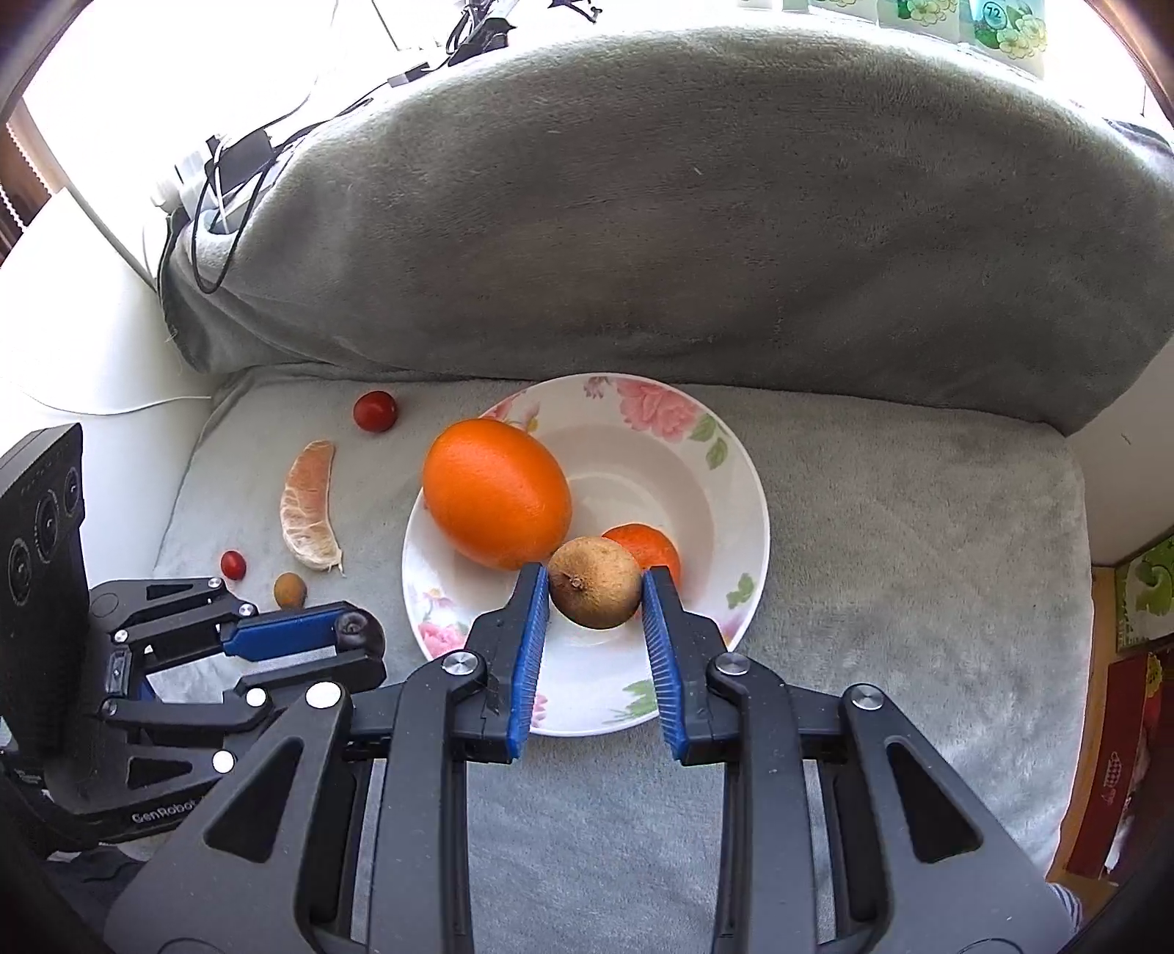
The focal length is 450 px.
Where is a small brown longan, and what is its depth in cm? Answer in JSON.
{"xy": [290, 589], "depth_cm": 25.1}
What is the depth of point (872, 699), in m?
0.064
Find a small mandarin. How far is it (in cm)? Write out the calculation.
Position in the image: (650, 547)
Endpoints: (621, 525), (681, 575)
Apparent size = √((681 - 621)² + (575 - 525)²) = 78 px
Physical size ≈ 3.4 cm
Depth = focal length × physical size / apparent size = 450 × 3.4 / 78 = 19.6 cm
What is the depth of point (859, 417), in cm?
21.8
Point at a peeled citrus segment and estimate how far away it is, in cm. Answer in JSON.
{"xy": [309, 507], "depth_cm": 28.3}
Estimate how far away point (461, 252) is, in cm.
19.5
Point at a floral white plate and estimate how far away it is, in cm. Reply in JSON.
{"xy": [734, 507], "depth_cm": 19.2}
